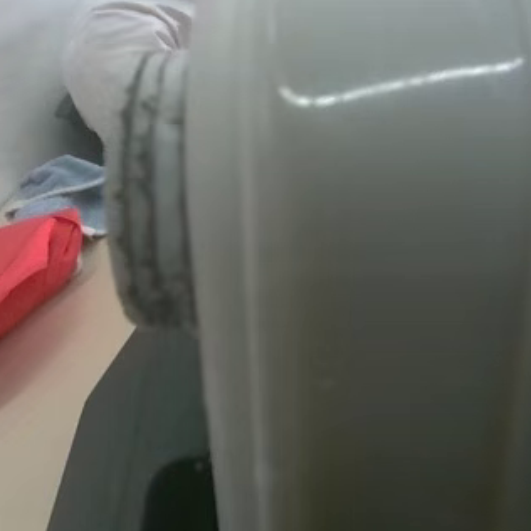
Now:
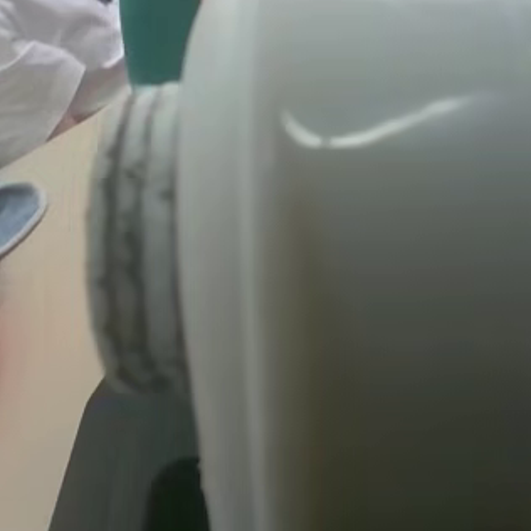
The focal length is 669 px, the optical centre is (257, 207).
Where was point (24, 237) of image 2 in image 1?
hidden
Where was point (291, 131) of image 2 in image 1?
moved
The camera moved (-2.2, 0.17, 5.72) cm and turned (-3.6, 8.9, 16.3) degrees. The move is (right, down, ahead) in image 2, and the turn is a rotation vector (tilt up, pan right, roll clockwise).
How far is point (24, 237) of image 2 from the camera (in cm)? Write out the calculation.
Match in image 1: hidden, so can't triangulate
Depth by eye: about 60.6 cm
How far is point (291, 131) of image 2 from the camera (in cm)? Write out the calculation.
Match in image 1: it moved, so can't triangulate
Depth by eye: about 5.0 cm
